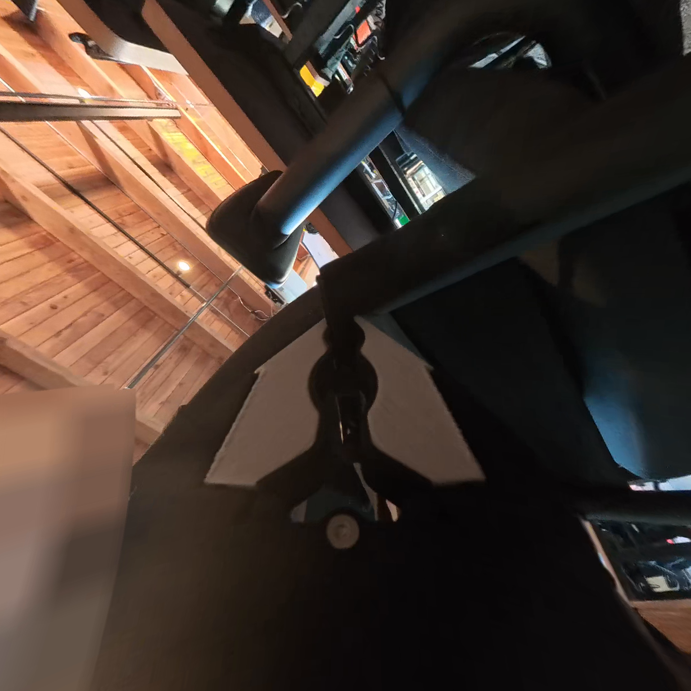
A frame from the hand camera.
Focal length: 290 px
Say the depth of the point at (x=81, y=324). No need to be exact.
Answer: Estimated at 265 cm.
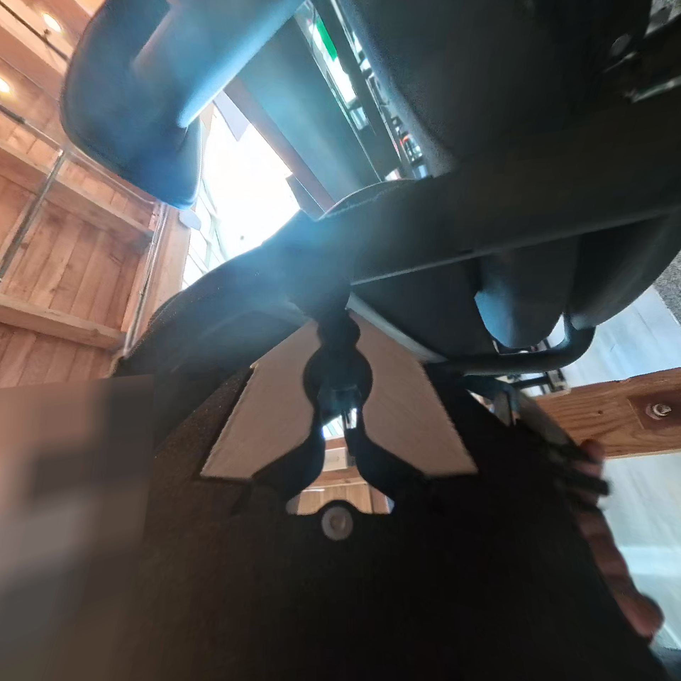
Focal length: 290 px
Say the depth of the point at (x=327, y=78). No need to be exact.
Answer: Estimated at 74 cm.
